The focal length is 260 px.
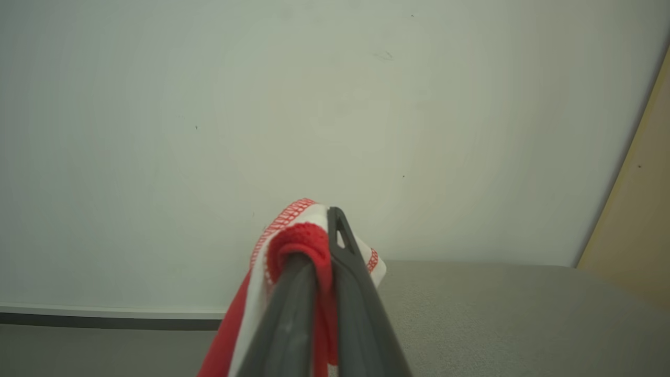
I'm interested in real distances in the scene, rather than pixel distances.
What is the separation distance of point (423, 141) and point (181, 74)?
0.605m

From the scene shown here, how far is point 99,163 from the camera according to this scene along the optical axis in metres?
0.556

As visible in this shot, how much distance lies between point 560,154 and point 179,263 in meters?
1.182

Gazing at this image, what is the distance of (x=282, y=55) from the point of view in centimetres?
56.3

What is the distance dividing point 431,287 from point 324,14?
638 millimetres

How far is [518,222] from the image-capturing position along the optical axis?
832 millimetres

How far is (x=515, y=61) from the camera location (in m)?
0.641

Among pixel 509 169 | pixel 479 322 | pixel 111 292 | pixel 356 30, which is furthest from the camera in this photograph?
pixel 509 169

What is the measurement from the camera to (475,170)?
74.5 centimetres

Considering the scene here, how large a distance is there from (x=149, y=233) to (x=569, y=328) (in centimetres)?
94.7

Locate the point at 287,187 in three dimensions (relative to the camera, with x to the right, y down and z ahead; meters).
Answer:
(-0.127, -0.057, 0.662)

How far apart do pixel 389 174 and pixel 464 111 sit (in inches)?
10.36

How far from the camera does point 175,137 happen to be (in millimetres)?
575

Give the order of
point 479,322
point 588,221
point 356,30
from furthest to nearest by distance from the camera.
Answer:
point 588,221, point 356,30, point 479,322

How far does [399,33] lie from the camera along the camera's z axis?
58.1 cm

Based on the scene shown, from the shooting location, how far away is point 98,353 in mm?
601

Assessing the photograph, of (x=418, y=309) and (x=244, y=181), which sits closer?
(x=418, y=309)

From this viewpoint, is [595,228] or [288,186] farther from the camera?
[595,228]

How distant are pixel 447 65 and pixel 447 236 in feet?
1.609

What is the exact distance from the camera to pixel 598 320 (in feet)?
1.639

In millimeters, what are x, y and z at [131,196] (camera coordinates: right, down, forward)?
(-491, -31, 591)

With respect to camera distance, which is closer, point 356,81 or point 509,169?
point 356,81

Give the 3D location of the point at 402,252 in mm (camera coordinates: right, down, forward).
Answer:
(211, 134, 792)
